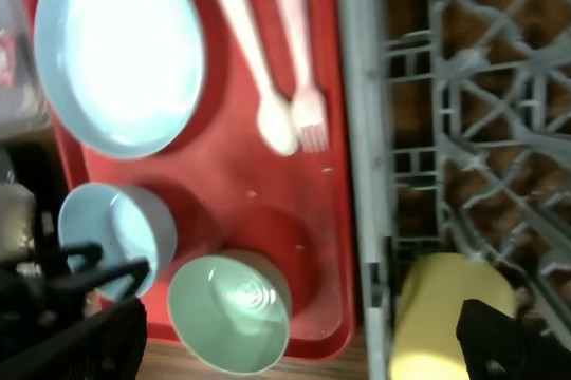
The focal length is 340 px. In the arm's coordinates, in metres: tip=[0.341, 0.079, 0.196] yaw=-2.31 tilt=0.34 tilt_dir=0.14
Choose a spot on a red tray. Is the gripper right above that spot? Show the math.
Red tray: pixel (263, 202)
Where the gripper would land: (351, 210)
Gap right in the image ≈ -0.093 m
Gap up in the image ≈ -0.026 m, after correcting for the viewing angle (in raw pixels, the point is above the landing spot)
Image right, in the arm's axes = (cos(yaw), sin(yaw)) = (cos(-2.31), sin(-2.31)) = (-0.674, -0.739)
Image up, in the arm's axes = (-sin(yaw), cos(yaw)) = (0.739, -0.674)
Move = gap right × image right + gap up × image up = -0.093 × (-0.674, -0.739) + (-0.026) × (0.739, -0.674) = (0.043, 0.086) m
Goal = tip + move = (0.341, 0.079) + (0.043, 0.086) = (0.384, 0.165) m
Distance to move = √(0.043² + 0.086²) = 0.096 m
Lined up (within 0.02 m)? 0.096 ≥ 0.02, so no
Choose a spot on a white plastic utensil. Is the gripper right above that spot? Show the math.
White plastic utensil: pixel (275, 121)
Where the gripper would land: (351, 210)
Gap right in the image ≈ -0.077 m
Gap up in the image ≈ 0.047 m
Image right, in the arm's axes = (cos(yaw), sin(yaw)) = (cos(-2.31), sin(-2.31)) = (-0.674, -0.739)
Image up, in the arm's axes = (-sin(yaw), cos(yaw)) = (0.739, -0.674)
Move = gap right × image right + gap up × image up = -0.077 × (-0.674, -0.739) + 0.047 × (0.739, -0.674) = (0.087, 0.025) m
Goal = tip + move = (0.341, 0.079) + (0.087, 0.025) = (0.428, 0.104) m
Distance to move = √(0.087² + 0.025²) = 0.091 m
Lined up (within 0.02 m)? 0.091 ≥ 0.02, so no
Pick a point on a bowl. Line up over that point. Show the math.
Bowl: pixel (115, 216)
Where the gripper would land: (351, 210)
Gap right in the image ≈ -0.265 m
Gap up in the image ≈ -0.055 m
Image right, in the arm's axes = (cos(yaw), sin(yaw)) = (cos(-2.31), sin(-2.31)) = (-0.674, -0.739)
Image up, in the arm's axes = (-sin(yaw), cos(yaw)) = (0.739, -0.674)
Move = gap right × image right + gap up × image up = -0.265 × (-0.674, -0.739) + (-0.055) × (0.739, -0.674) = (0.138, 0.233) m
Goal = tip + move = (0.341, 0.079) + (0.138, 0.233) = (0.479, 0.312) m
Distance to move = √(0.138² + 0.233²) = 0.271 m
Lined up before the move (within 0.02 m)? 0.271 ≥ 0.02, so no
